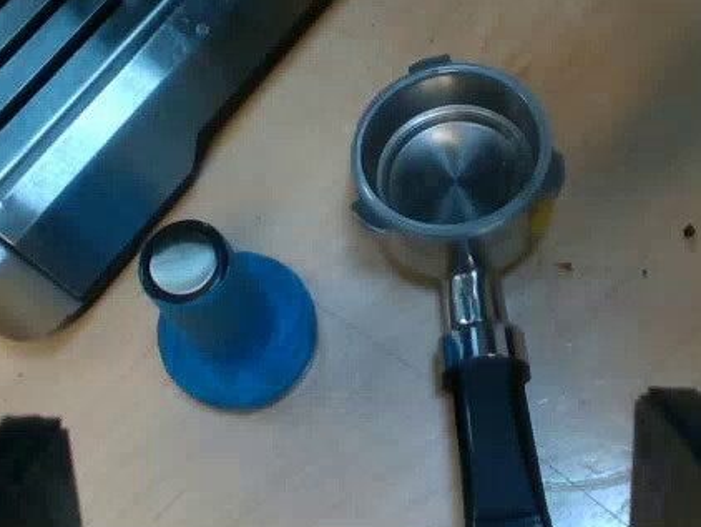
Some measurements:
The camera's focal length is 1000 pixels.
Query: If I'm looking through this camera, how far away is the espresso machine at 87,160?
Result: 29.9 cm
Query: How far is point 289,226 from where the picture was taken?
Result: 34.0 cm
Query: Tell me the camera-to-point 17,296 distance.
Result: 30.2 cm
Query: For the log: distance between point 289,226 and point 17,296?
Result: 9.1 cm
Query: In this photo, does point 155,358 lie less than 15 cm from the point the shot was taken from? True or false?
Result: false
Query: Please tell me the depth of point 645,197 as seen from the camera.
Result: 32.6 cm
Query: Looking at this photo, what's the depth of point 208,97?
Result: 32.3 cm
